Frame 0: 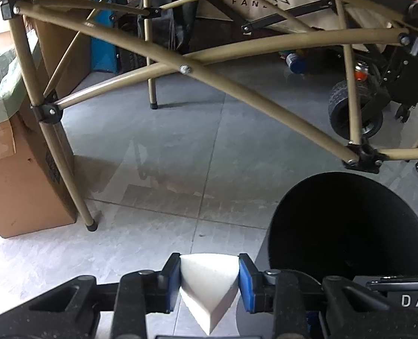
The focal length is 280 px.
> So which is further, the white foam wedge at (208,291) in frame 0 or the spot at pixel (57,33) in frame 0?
The spot at pixel (57,33) in frame 0 is farther.
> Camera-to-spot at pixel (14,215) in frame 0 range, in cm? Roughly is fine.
47 cm from the camera.
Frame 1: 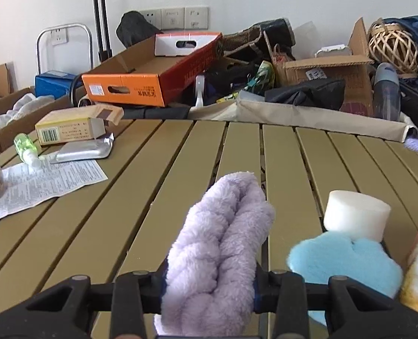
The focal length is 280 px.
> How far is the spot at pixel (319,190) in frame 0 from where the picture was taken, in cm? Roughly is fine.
It's roughly 32 cm from the lens.
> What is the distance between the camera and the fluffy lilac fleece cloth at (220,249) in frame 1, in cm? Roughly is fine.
It's roughly 11 cm from the lens.
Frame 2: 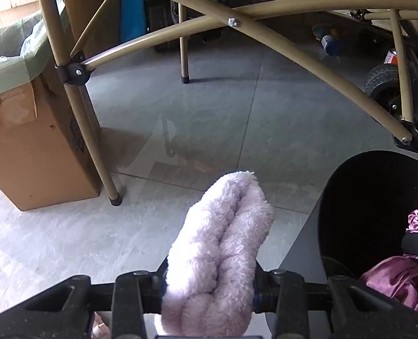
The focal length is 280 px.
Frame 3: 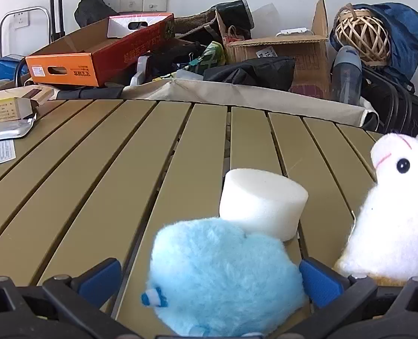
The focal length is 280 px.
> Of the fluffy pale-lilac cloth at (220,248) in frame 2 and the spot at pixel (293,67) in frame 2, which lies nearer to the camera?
The fluffy pale-lilac cloth at (220,248) in frame 2 is in front.
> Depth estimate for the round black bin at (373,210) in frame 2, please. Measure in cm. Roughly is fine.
Looks like 33 cm.
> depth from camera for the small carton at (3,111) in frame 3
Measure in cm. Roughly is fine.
Looks like 36 cm.
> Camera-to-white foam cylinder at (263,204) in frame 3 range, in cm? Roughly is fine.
Approximately 17 cm.
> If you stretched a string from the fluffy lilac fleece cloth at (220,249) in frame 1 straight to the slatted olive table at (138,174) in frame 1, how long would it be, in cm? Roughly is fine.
Just about 25 cm.
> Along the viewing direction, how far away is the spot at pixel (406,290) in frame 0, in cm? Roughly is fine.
The spot at pixel (406,290) in frame 0 sits about 12 cm away.
